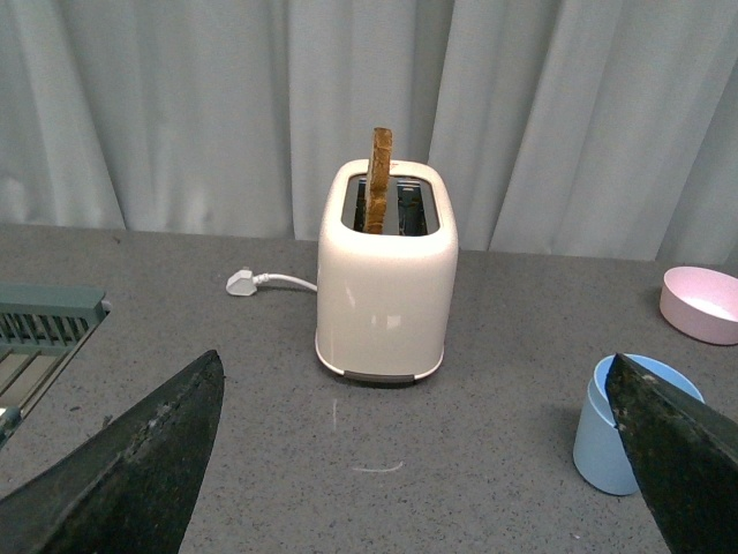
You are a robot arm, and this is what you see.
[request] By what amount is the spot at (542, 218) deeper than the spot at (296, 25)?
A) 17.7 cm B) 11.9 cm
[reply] B) 11.9 cm
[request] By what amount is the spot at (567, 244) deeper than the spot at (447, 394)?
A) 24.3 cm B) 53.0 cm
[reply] A) 24.3 cm
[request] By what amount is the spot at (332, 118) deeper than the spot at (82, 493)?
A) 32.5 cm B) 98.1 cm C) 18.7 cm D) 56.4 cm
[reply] D) 56.4 cm
